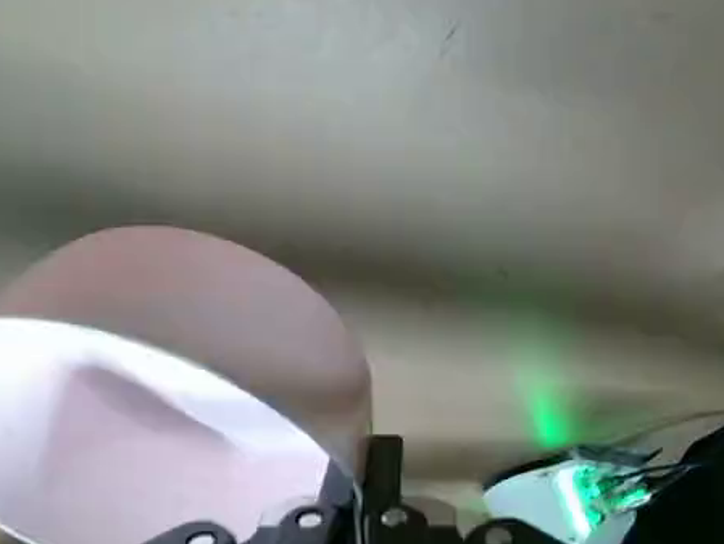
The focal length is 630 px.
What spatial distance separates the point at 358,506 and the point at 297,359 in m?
0.032

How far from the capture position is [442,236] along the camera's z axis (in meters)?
0.395

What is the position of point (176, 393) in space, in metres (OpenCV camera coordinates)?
(-0.060, 0.039, 0.208)

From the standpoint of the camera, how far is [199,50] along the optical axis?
27.4 cm

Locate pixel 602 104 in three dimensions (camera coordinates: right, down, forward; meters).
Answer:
(0.129, -0.090, 0.323)

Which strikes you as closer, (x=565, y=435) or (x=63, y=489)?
(x=63, y=489)

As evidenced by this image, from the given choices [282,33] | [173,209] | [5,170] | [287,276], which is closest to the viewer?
[287,276]

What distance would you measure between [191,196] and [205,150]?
3.3cm

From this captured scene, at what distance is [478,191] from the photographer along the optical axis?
14.40 inches

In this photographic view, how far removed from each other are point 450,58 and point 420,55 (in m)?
0.015

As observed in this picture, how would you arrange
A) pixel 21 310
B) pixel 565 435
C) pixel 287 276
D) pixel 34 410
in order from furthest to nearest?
pixel 565 435, pixel 34 410, pixel 287 276, pixel 21 310

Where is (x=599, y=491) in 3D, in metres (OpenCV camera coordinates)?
(0.286, 0.265, 0.745)

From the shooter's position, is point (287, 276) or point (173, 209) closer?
point (287, 276)

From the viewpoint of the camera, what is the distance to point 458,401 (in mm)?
589

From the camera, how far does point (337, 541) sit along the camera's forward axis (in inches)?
4.25

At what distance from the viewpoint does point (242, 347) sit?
0.126 metres

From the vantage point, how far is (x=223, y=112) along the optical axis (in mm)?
301

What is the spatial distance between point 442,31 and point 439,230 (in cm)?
13.8

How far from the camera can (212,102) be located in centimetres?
29.6

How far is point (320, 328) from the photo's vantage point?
145 mm

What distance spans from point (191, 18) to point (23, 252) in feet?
0.601

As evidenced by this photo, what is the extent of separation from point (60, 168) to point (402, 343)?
0.897 feet

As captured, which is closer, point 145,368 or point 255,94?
point 145,368
